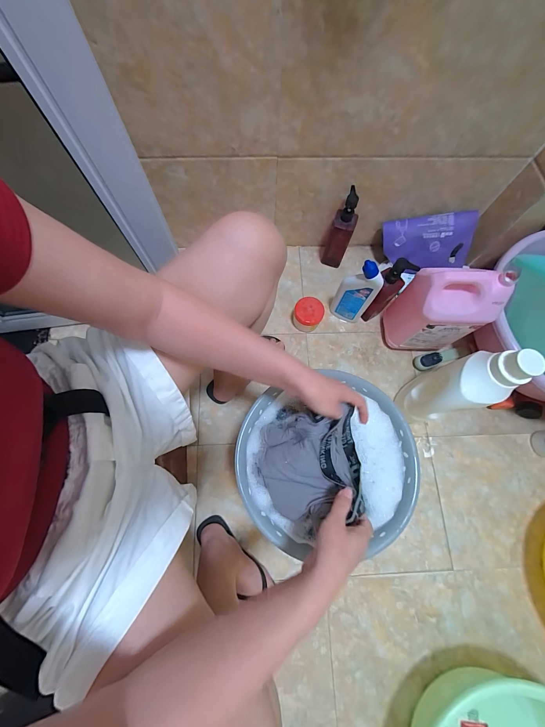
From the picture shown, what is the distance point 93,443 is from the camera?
0.961 ft

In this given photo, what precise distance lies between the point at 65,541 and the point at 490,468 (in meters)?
0.784

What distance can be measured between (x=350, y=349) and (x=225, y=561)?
53.3cm

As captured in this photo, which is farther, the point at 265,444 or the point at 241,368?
the point at 265,444

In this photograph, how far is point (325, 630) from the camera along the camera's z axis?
55.4 centimetres

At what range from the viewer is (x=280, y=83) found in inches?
14.81

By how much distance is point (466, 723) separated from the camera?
505 mm

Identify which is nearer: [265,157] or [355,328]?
[265,157]

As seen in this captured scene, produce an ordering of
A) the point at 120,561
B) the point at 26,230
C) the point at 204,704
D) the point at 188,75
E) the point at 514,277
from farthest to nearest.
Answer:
the point at 514,277, the point at 188,75, the point at 120,561, the point at 204,704, the point at 26,230

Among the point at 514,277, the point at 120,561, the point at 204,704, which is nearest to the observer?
the point at 204,704

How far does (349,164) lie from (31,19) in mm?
470

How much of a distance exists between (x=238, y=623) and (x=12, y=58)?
1.738 feet

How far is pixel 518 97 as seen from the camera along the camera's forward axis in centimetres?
43.6

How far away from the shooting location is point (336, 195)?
1.950 feet

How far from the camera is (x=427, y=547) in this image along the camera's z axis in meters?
0.591

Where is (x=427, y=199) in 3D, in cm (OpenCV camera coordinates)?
(34.0, -36.1, 60.8)

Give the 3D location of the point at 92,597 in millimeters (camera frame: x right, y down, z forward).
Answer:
(-190, 247, 293)

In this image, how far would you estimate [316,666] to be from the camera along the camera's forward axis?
0.535 meters

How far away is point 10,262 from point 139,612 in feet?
1.145

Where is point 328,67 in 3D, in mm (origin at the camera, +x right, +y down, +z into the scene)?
(73, -386, 361)

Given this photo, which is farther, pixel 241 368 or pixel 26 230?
pixel 241 368

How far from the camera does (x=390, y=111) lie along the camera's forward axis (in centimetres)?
43.4

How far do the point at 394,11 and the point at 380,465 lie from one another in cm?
60.0
